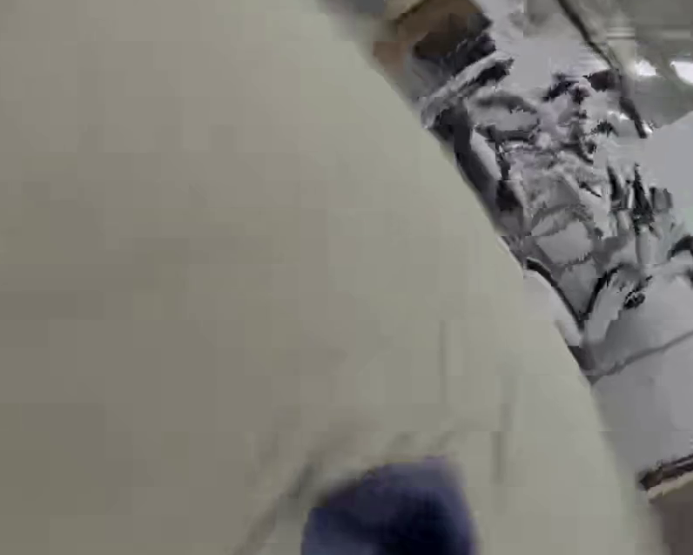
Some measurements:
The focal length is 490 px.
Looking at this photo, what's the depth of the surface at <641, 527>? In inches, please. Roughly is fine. Approx. 33 inches
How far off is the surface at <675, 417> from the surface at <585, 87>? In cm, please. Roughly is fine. Approx. 245 centimetres
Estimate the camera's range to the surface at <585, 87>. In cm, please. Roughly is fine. Approx. 331 centimetres
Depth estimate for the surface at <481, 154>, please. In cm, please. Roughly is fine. Approx. 364 centimetres
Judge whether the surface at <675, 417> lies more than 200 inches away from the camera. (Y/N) N
